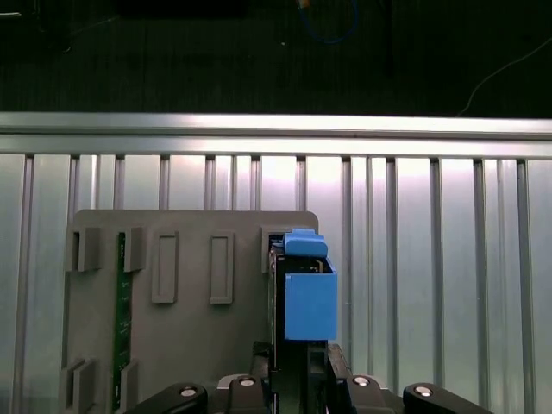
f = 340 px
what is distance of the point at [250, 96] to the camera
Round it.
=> Approximately 111 centimetres.
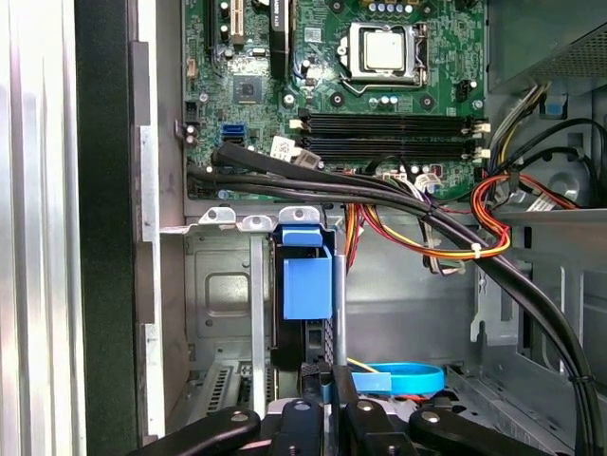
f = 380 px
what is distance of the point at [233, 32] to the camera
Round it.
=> Approximately 29 centimetres.
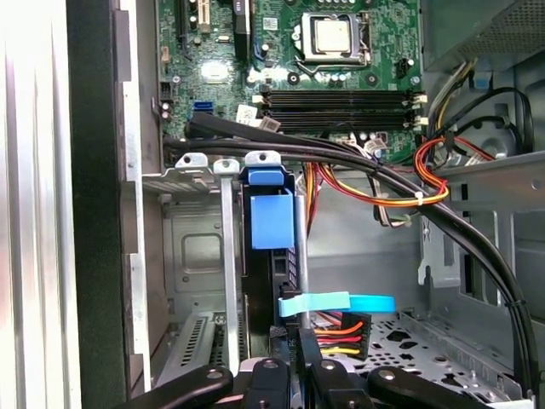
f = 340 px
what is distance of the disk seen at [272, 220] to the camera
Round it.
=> Approximately 17 centimetres.
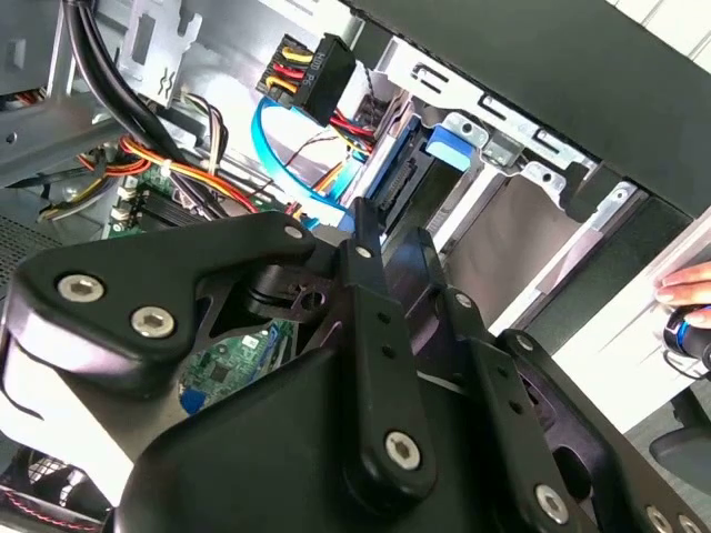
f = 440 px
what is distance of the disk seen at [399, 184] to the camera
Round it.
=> Approximately 18 centimetres.
